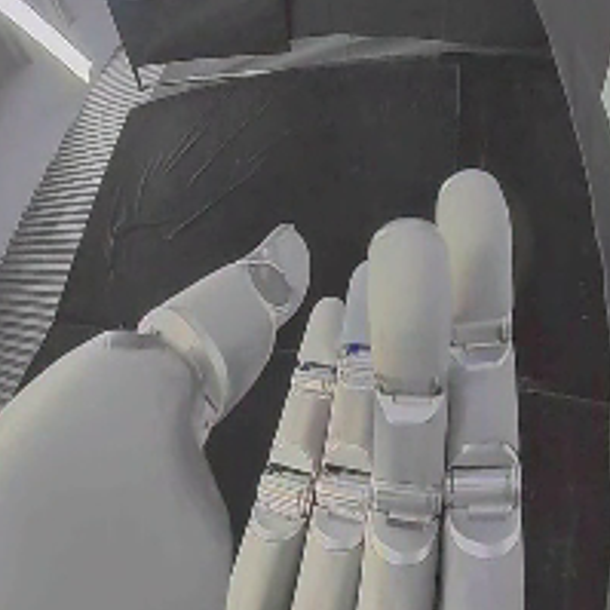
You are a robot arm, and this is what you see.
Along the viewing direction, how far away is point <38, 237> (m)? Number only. 1.13
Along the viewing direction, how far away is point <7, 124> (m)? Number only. 1.46
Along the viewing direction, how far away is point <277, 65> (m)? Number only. 1.24
